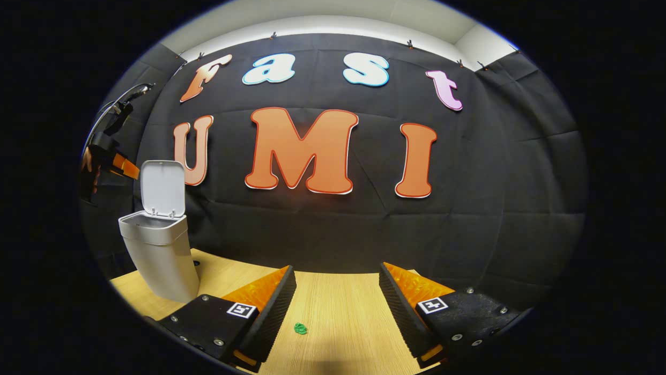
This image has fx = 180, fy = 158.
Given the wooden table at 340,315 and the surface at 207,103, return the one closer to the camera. the wooden table at 340,315
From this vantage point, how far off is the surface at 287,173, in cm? approximately 53.1 cm
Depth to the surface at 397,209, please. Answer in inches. approximately 22.3 in
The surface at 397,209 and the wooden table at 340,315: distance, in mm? approximately 437 mm
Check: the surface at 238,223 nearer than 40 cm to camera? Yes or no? no
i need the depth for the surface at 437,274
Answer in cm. approximately 61.1 cm
